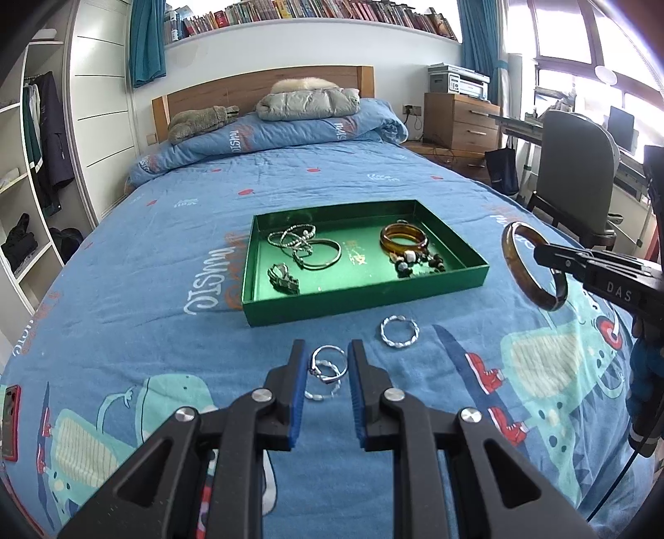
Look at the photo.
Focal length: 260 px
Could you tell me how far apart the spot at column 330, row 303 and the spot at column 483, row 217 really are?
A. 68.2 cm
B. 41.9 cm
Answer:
B. 41.9 cm
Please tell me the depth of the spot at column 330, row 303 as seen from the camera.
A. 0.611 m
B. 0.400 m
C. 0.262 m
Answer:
C. 0.262 m
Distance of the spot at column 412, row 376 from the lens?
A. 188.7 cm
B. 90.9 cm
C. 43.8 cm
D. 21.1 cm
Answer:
D. 21.1 cm
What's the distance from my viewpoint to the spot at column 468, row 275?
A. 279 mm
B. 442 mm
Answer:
A. 279 mm
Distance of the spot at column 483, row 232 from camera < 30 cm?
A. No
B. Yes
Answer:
A. No
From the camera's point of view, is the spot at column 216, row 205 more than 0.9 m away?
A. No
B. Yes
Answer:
A. No
